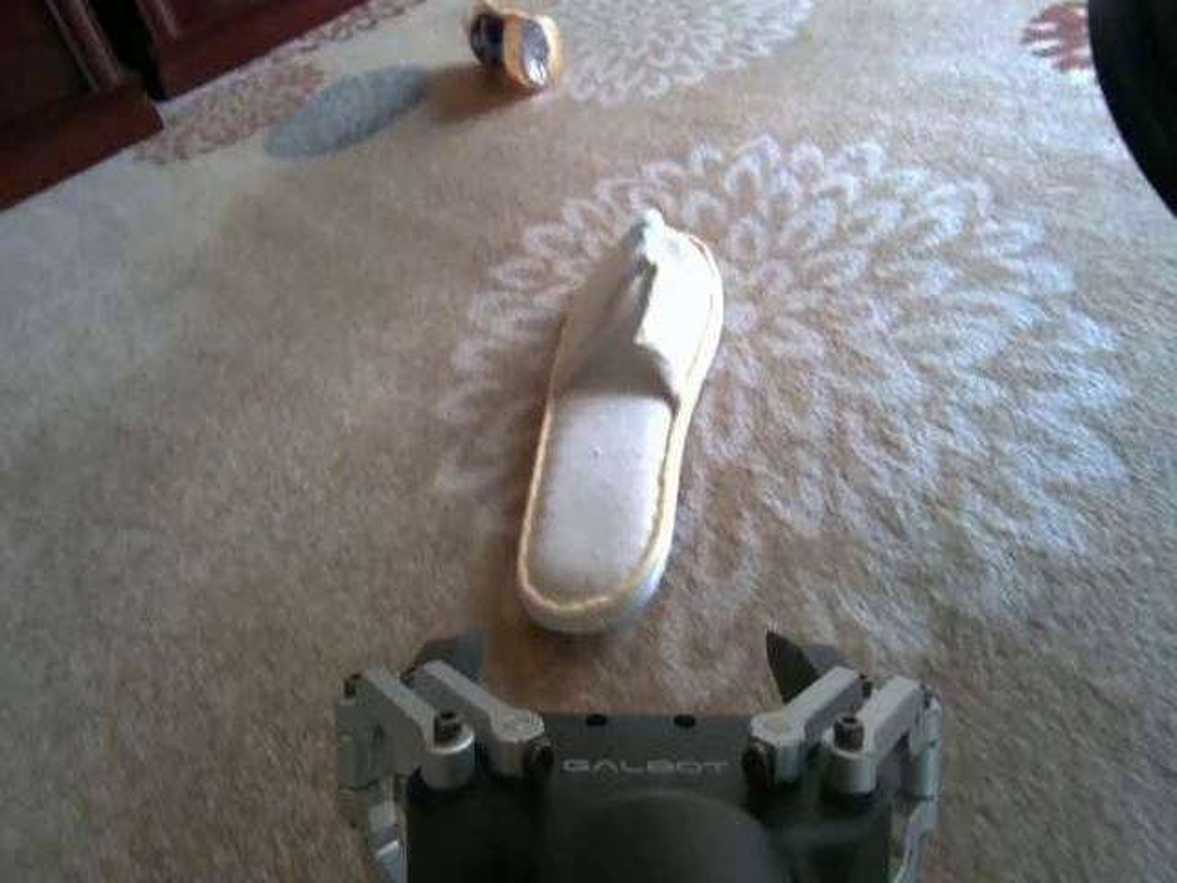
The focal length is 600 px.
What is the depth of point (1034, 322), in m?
0.363
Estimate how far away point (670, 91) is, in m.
0.679
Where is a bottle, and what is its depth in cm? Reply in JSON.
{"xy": [514, 43], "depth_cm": 72.7}
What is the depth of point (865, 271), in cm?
42.3
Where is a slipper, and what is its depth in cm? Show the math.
Pixel: (617, 453)
Edge pixels: (569, 632), (665, 225)
Span in pixels = sqrt((665 - 569)**2 + (632 - 225)**2) = 418 px
Real span ~ 24.0 cm
Depth = focal length * real span / span in pixels = 600 * 24.0 / 418 = 34.4 cm
